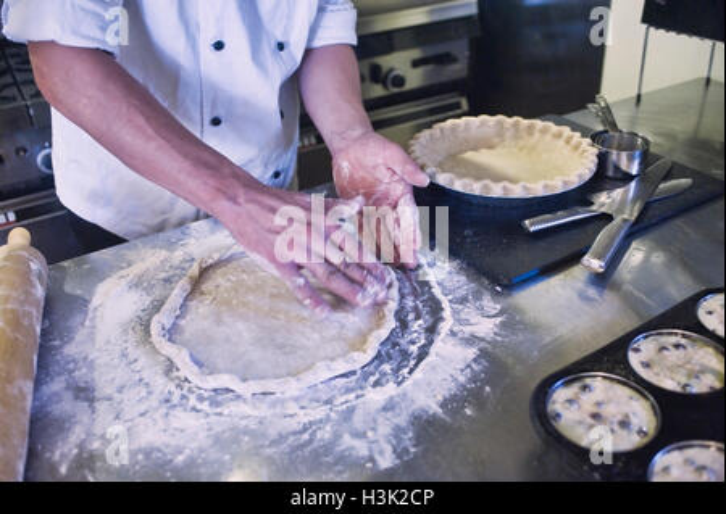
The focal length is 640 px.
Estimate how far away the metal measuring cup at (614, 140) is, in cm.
127.6
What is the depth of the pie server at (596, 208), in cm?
117.5
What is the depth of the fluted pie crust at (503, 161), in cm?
136.4
